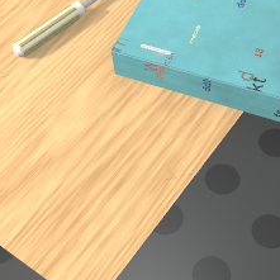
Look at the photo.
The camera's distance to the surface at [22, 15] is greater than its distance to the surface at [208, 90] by 8.1 cm.
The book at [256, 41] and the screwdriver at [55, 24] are 17.8 cm apart.
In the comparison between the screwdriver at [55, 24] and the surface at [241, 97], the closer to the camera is the surface at [241, 97].
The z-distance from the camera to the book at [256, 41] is 42.5 cm.
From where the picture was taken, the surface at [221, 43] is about 42.6 cm away.
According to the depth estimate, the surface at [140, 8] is 45.4 cm from the camera.
